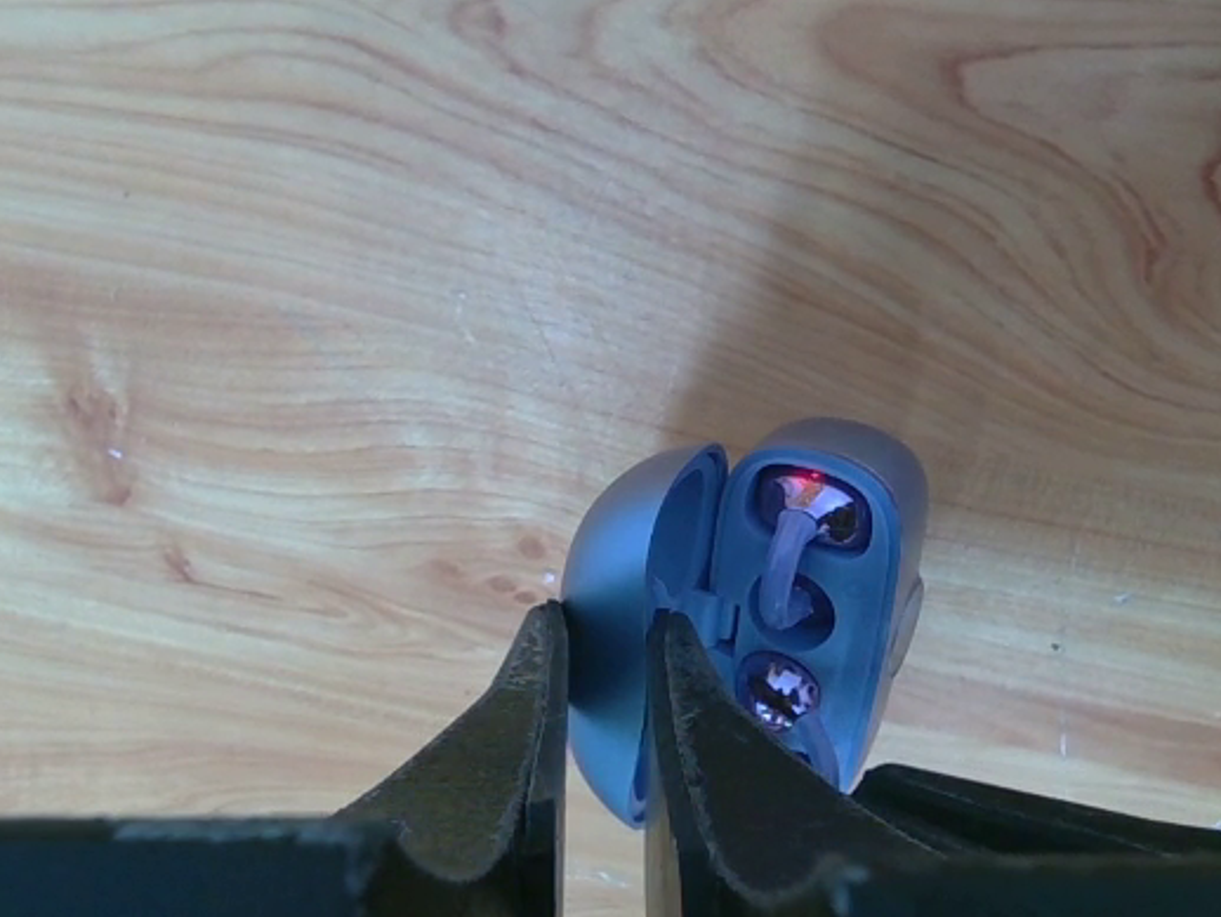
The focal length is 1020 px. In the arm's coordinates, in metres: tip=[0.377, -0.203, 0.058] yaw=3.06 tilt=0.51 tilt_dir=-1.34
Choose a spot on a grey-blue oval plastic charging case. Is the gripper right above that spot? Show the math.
Grey-blue oval plastic charging case: at (668, 548)
Going straight down, the gripper lands at: (655, 515)
Gap right in the picture ≈ 0.009 m
Gap up in the picture ≈ 0.017 m, ignoring height (the point only appears below the landing spot because of the viewpoint)
Picture right, in the arm's axes = (cos(yaw), sin(yaw)) = (cos(3.06), sin(3.06)) = (-0.997, 0.082)
Picture up, in the arm's axes = (-sin(yaw), cos(yaw)) = (-0.082, -0.997)
Move = gap right · picture right + gap up · picture up = 0.009 · (-0.997, 0.082) + 0.017 · (-0.082, -0.997) = (-0.010, -0.016) m
Target = tip + move = (0.377, -0.203) + (-0.010, -0.016) = (0.367, -0.219) m
Length of the move = √((-0.010)² + (-0.016)²) = 0.019 m
Lined up (within 0.02 m)? 0.019 < 0.02, so yes
